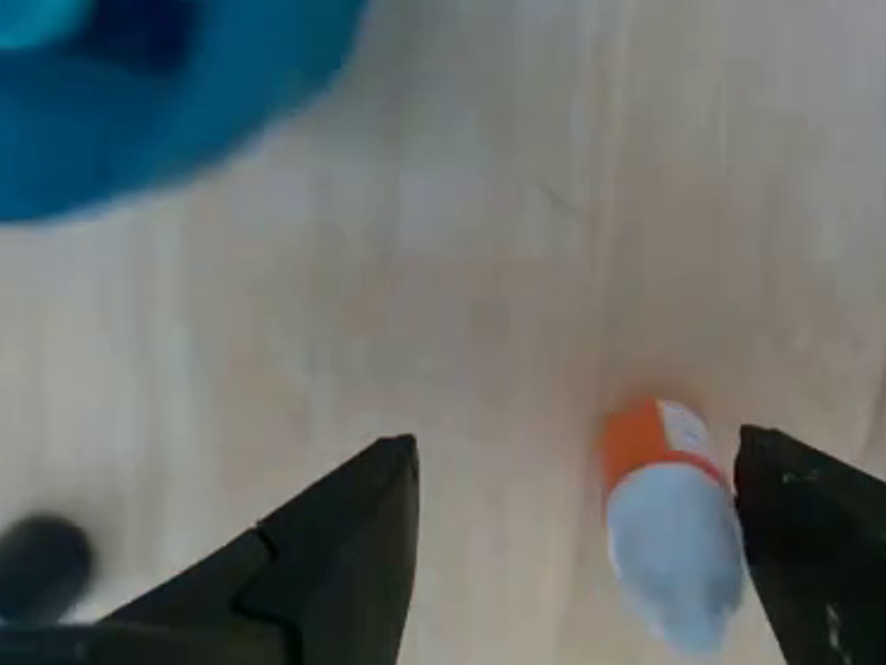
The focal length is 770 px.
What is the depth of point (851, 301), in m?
0.127
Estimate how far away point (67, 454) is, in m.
0.138
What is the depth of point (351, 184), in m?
0.124
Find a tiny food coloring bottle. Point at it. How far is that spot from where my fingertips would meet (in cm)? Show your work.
Where the fingertips would meet: pixel (571, 451), depth: about 11.0 cm
Tiny food coloring bottle: pixel (665, 542), depth: about 9.7 cm
Forward = object depth - fingertip depth = 9.7 - 11.0 = -1.3 cm
Right of the fingertips: about 1.1 cm
Down from the fingertips: about 0.9 cm
Total distance = sqrt(forward^2 + right^2 + down^2) = sqrt((-1.3)^2 + 1.1^2 + 0.9^2) = 1.9 cm
